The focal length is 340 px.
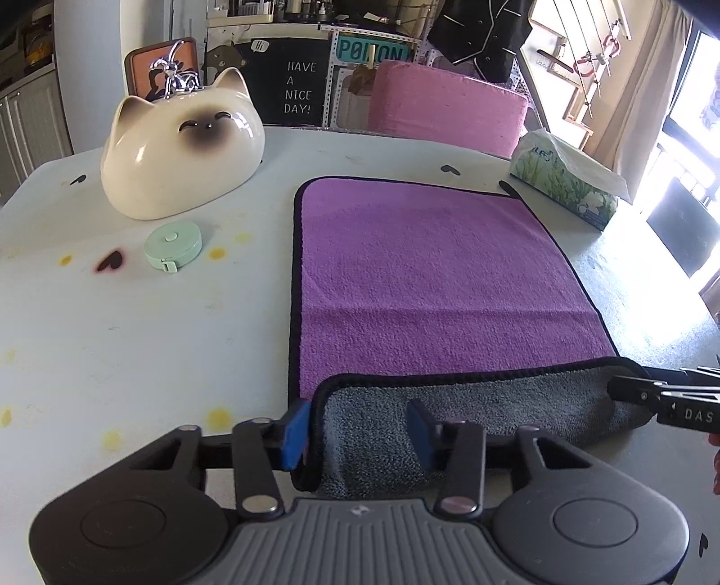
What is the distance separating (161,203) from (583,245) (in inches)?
19.17

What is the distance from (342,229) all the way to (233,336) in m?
0.13

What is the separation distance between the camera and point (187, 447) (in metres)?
0.08

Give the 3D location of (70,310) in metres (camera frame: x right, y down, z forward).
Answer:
(-0.226, -0.014, 0.192)

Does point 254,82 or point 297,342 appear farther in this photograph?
point 254,82

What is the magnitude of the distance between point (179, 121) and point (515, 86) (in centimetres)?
177.2

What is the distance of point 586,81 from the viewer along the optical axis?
1.19 m

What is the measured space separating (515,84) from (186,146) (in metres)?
1.77

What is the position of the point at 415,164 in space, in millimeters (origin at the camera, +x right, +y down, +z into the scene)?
(74, -211, 393)

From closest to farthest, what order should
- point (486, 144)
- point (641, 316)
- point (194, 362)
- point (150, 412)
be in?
point (150, 412)
point (194, 362)
point (641, 316)
point (486, 144)

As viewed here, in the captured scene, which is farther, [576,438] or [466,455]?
[576,438]

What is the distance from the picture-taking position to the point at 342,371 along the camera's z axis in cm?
20.1

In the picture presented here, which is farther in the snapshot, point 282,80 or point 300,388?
point 282,80

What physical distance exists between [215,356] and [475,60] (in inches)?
66.53

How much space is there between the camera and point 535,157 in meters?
0.39

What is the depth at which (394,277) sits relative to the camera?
254mm

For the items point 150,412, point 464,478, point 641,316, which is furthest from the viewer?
point 641,316

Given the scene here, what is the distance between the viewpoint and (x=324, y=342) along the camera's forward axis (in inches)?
8.31

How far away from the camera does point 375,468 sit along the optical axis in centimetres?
15.2

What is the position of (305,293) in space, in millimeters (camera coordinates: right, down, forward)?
(-37, -24, 233)

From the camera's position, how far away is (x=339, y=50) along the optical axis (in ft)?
3.68

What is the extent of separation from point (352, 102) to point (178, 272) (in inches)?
59.04

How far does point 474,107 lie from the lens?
3.959 ft
